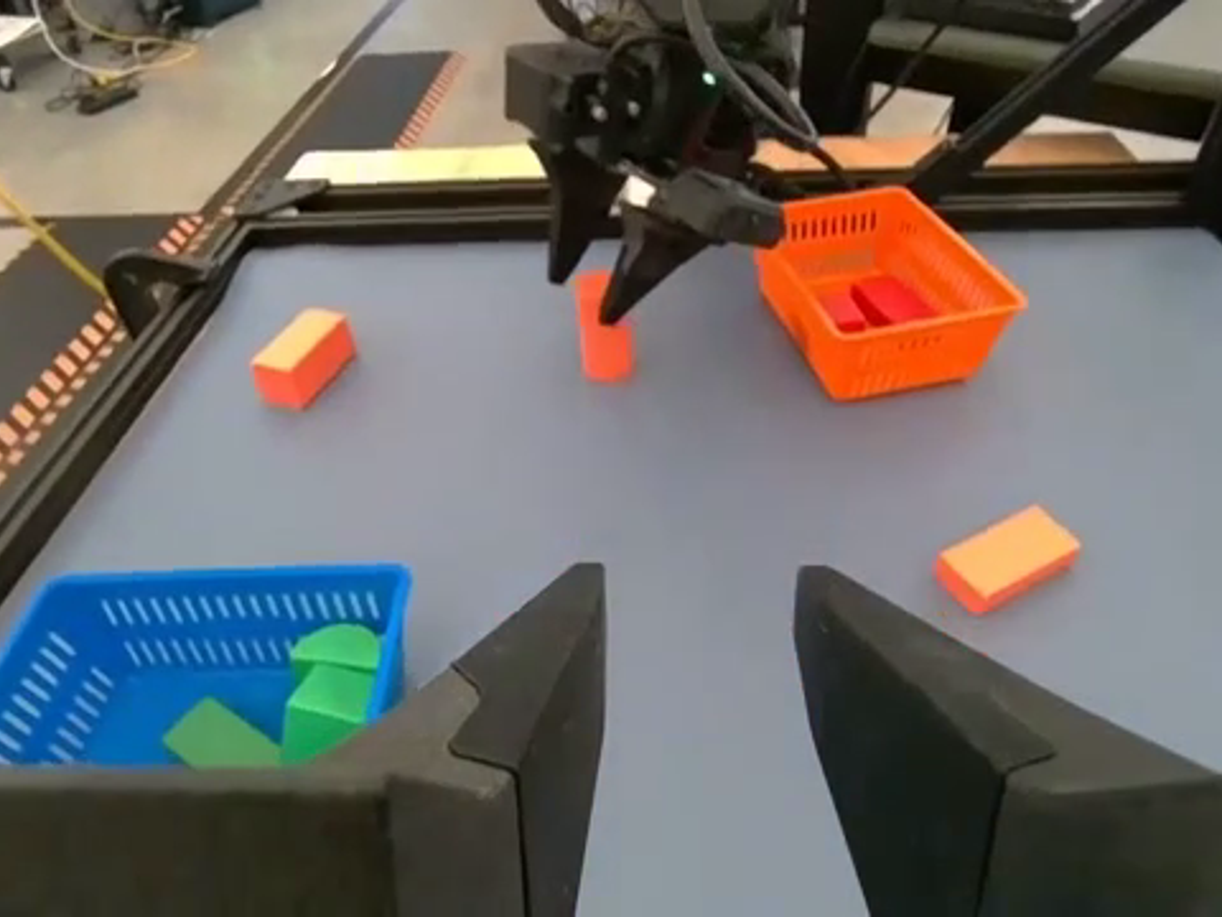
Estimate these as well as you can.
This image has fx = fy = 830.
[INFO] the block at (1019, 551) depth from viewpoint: 37.4 centimetres
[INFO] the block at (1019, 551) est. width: 3.2 centimetres
